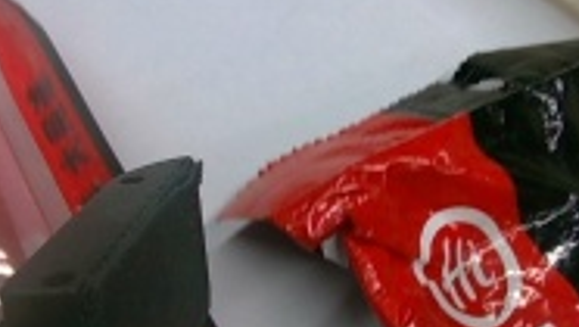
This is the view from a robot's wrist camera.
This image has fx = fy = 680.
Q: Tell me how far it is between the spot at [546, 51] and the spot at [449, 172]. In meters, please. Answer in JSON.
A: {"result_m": 0.07}
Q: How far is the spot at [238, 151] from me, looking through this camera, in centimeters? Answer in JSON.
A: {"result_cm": 17}
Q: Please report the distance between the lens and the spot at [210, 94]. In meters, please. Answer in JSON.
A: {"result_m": 0.18}
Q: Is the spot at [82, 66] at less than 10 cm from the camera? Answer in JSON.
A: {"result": false}
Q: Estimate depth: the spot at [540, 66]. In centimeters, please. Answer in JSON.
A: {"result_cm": 17}
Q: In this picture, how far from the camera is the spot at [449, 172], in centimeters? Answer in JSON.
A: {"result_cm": 14}
